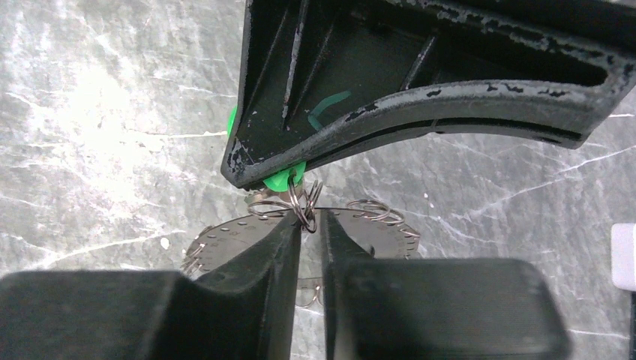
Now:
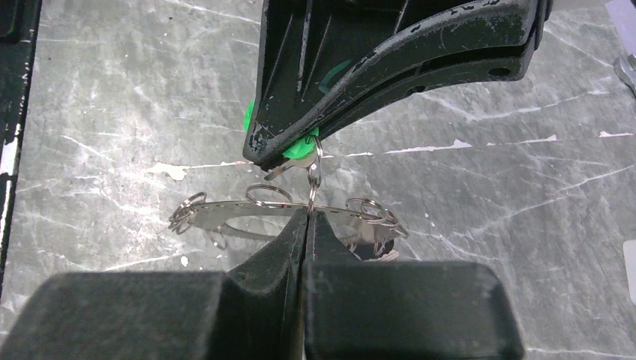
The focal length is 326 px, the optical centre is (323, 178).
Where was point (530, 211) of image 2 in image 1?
[528, 193]
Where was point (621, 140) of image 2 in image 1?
[621, 121]
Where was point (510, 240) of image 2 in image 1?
[506, 222]
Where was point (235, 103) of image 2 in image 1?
[220, 63]
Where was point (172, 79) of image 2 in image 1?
[143, 28]
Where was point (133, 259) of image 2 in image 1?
[106, 241]
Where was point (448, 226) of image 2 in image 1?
[446, 208]
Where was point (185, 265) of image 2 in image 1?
[166, 247]
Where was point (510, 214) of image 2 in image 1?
[508, 196]
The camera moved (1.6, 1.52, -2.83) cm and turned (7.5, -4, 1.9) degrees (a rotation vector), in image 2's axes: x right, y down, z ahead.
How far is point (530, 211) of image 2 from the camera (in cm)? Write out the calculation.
In image 1: (528, 193)
Lens distortion: small
Without the rotation = (528, 193) rotated by (-7.5, 4, -1.9) degrees = (566, 230)
Shift in x = 566 - 530 = 36 px
Pixels from centre = 566 - 323 = 243 px
Depth = (focal length * move right - pixels from centre * move ahead) / shift = (326 * 1.6 - 243 * (-2.83)) / 36 = (521.6 - (-687.69)) / 36 = 1209.29 / 36 = 33.6 cm
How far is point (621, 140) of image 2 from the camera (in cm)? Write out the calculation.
In image 1: (621, 121)
Lens distortion: small
Without the rotation = (621, 121) rotated by (-7.5, 4, -1.9) degrees = (658, 151)
Shift in x = 658 - 621 = 37 px
Pixels from centre = 658 - 323 = 335 px
Depth = (focal length * move right - pixels from centre * move ahead) / shift = (326 * 1.6 - 335 * (-2.83)) / 37 = (521.6 - (-948.05)) / 37 = 1469.65 / 37 = 39.7 cm
